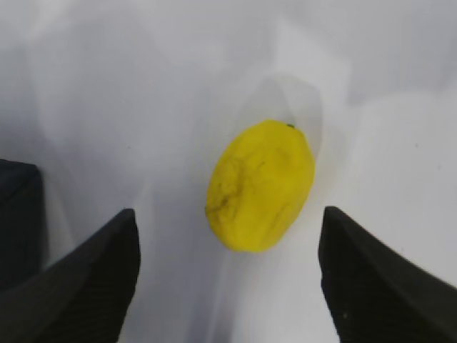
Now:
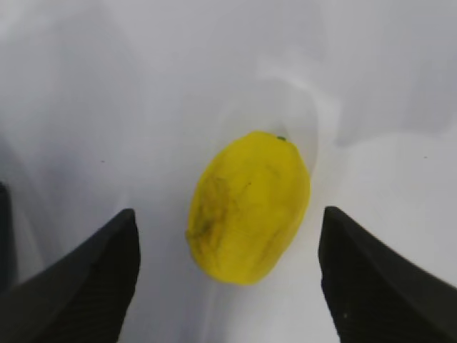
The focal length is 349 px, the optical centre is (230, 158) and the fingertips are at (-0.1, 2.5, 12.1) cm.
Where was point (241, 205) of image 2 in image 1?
[255, 181]
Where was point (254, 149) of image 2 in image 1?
[267, 136]
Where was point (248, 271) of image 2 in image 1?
[260, 239]
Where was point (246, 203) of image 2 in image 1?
[260, 179]
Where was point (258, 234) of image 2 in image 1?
[270, 207]
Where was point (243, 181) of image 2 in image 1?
[257, 161]
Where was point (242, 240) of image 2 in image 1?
[255, 212]
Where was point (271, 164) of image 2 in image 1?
[282, 148]
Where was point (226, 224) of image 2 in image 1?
[241, 197]
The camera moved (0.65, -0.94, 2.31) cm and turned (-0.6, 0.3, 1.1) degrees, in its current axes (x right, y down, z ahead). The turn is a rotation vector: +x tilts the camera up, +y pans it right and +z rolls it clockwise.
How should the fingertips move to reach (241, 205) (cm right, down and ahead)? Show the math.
Same point in image 1: (255, 181)
Lens distortion: small
With the camera's turn undone = (255, 181) rotated by (0.6, -0.3, -1.1) degrees = (254, 177)
Parallax in y = 177 − 205 = -28 px
Pixels from centre = 177 − 158 = 19 px
Depth = (focal length × move down − pixels from centre × move ahead) ÷ parallax = (349 × (-0.94) − 19 × 2.31) ÷ (-28) = (-328.06 − 43.89) ÷ (-28) = -371.95 ÷ (-28) = 13.3 cm
Right of the camera = (x − centre x) × depth ÷ focal length = (241 − 230) × 13.3 ÷ 349 = 0.4 cm
Down from the camera = (y − centre y) × depth ÷ focal length = (205 − 158) × 13.3 ÷ 349 = 1.8 cm
From the fingertips = (right, down, depth) − fingertips = (0.4, 1.8, 13.3) − (-0.1, 2.5, 12.1) = (0.5, -0.7, 1.2) cm
Between the fingers? maybe
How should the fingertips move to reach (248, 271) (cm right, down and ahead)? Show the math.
Same point in image 1: (260, 239)
Lens distortion: small
With the camera's turn undone = (260, 239) rotated by (0.6, -0.3, -1.1) degrees = (260, 235)
Parallax in y = 235 − 271 = -36 px
Pixels from centre = 235 − 158 = 77 px
Depth = (focal length × move down − pixels from centre × move ahead) ÷ parallax = (349 × (-0.94) − 77 × 2.31) ÷ (-36) = (-328.06 − 177.87) ÷ (-36) = -505.93 ÷ (-36) = 14.1 cm
Right of the camera = (x − centre x) × depth ÷ focal length = (248 − 230) × 14.1 ÷ 349 = 0.7 cm
Down from the camera = (y − centre y) × depth ÷ focal length = (271 − 158) × 14.1 ÷ 349 = 4.6 cm
From the fingertips = (right, down, depth) − fingertips = (0.7, 4.6, 14.1) − (-0.1, 2.5, 12.1) = (0.8, 2.1, 2.0) cm
Between the fingers? no
